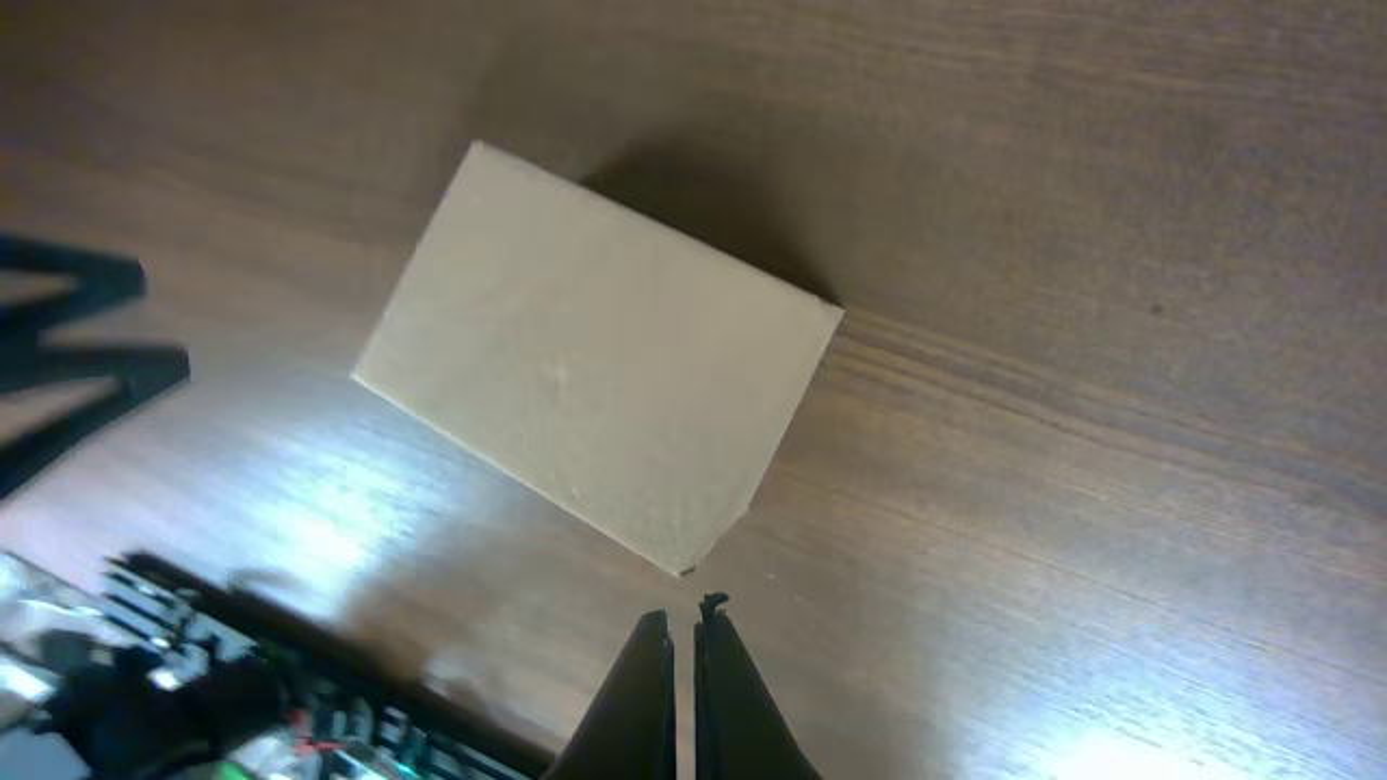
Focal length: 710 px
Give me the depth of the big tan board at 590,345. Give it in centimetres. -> Its depth is about 32.6cm.
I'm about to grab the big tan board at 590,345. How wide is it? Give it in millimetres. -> roughly 134mm
